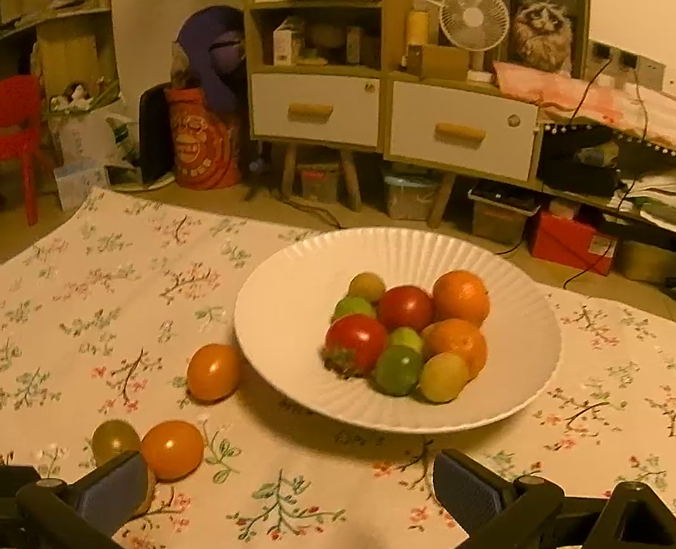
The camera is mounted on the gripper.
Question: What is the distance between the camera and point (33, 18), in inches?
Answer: 52.5

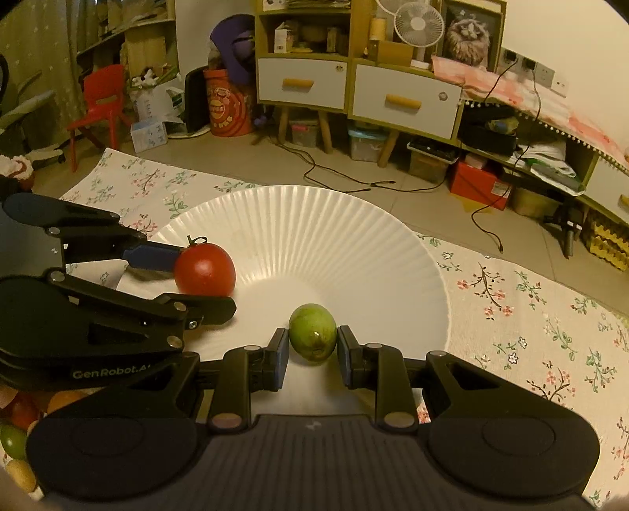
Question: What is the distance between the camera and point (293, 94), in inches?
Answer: 38.3

